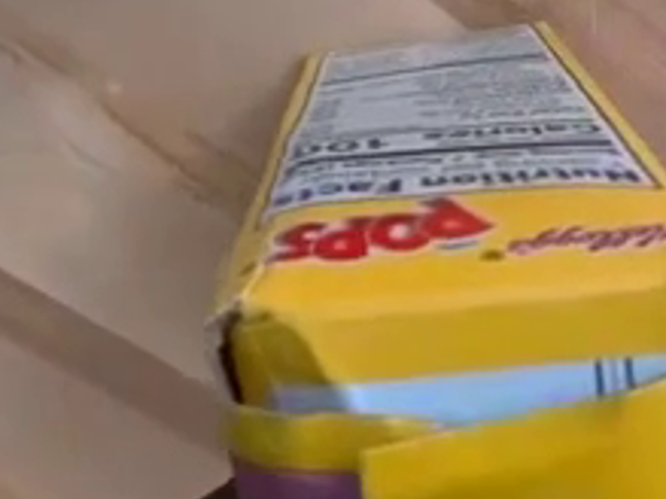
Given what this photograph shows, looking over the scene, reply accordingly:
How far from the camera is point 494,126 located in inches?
4.34

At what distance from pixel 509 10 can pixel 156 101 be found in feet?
0.219

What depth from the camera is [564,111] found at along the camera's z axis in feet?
0.373

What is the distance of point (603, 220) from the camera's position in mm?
77

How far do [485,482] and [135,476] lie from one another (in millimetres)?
159

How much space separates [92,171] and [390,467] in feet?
0.443

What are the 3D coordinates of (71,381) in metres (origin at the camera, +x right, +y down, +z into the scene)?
(-0.054, 0.028, 0.205)

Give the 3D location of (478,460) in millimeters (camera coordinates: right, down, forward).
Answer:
(10, 15, 68)

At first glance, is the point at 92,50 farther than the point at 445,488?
Yes

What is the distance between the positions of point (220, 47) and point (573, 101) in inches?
3.29

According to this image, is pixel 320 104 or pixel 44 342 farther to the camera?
pixel 44 342

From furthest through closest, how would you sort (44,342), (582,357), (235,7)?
(44,342) > (235,7) > (582,357)

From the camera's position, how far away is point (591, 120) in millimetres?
109

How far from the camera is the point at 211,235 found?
0.196 m

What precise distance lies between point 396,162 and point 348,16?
0.091 metres

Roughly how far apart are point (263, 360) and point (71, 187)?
130 millimetres

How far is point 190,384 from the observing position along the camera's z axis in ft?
0.680

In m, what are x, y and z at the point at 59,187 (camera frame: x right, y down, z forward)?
(-0.051, -0.011, 0.191)

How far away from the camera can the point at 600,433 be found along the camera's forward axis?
2.65 inches

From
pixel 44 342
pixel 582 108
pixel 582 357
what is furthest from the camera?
pixel 44 342

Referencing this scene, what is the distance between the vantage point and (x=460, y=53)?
0.531ft

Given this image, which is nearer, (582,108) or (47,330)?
(582,108)

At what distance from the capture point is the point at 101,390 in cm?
20.7
